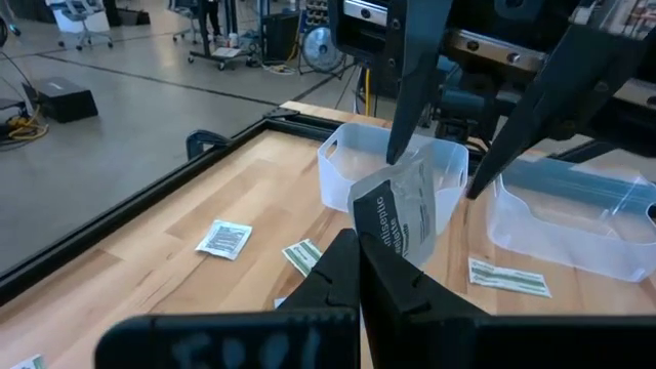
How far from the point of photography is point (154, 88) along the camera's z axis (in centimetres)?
335.8

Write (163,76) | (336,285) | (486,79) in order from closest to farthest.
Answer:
(336,285) → (486,79) → (163,76)

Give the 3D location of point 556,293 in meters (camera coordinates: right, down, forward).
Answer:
(0.253, 0.119, 0.369)

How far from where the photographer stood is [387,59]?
18.5 cm

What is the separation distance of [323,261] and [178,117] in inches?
120.96

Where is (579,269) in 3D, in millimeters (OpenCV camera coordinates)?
(306, 101, 404)

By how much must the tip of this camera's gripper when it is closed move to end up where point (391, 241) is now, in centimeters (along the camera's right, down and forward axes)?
(1.3, 0.2, 1.8)

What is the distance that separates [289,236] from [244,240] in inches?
2.20

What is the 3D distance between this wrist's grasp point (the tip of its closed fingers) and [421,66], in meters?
0.087

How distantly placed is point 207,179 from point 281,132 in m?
0.211

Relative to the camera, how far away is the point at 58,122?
2598 millimetres

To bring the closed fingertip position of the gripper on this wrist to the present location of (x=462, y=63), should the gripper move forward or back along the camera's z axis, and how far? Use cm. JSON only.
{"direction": "forward", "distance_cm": 7.3}

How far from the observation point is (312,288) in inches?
2.68

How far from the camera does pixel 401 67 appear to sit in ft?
0.597

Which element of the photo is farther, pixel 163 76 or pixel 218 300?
pixel 163 76

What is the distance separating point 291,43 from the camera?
399.8 centimetres

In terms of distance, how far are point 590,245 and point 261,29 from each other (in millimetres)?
4070

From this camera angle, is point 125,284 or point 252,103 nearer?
point 125,284

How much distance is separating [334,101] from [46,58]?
342.2 cm

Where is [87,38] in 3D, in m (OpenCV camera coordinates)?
(-3.325, -2.037, 4.488)

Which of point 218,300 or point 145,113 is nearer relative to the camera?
point 218,300

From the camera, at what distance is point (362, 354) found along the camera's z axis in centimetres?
29.5

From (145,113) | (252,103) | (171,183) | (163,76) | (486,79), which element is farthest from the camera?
(163,76)

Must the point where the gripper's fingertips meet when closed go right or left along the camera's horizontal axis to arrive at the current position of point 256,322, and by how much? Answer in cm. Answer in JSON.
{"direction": "left", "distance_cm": 1.8}

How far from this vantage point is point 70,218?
1699 mm

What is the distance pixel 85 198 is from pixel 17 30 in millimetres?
4227

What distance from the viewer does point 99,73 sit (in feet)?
11.943
